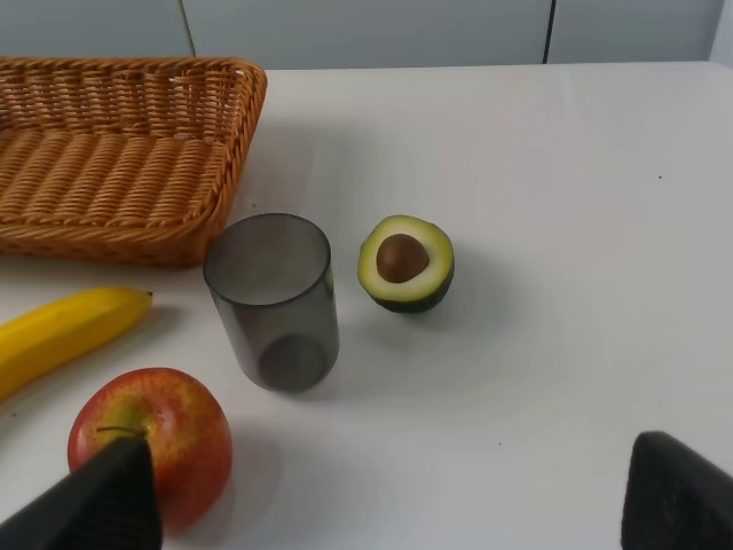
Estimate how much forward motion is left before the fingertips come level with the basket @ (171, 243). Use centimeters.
about 34.6cm

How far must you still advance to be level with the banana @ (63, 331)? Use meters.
about 0.290m

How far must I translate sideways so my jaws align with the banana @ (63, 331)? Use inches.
left by 7.5in

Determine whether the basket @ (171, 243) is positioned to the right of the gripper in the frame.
no

